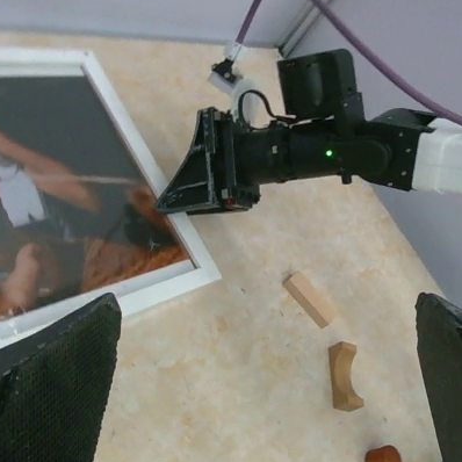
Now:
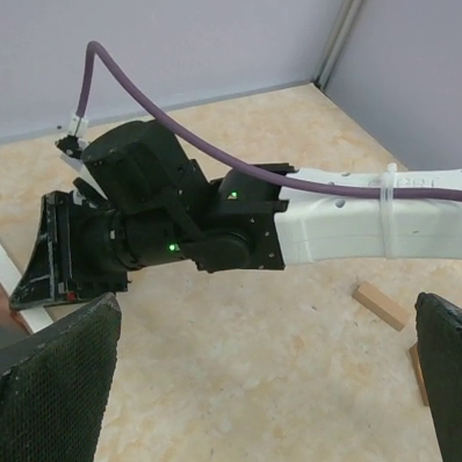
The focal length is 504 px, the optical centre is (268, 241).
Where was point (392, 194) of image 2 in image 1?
moved
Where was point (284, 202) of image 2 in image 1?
moved
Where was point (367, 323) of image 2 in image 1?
[292, 315]
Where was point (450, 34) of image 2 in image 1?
[427, 38]
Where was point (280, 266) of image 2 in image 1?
moved
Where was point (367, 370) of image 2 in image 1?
[285, 364]
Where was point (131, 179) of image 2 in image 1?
moved
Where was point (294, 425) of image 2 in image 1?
[204, 413]
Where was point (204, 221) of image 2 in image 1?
moved
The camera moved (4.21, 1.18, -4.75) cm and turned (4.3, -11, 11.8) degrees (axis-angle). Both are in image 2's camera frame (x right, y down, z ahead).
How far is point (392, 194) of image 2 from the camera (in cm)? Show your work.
Match in image 1: it moved, so can't triangulate
Estimated depth ≈ 34.5 cm
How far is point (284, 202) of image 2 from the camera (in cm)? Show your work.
Match in image 1: it moved, so can't triangulate
Estimated depth ≈ 37.3 cm
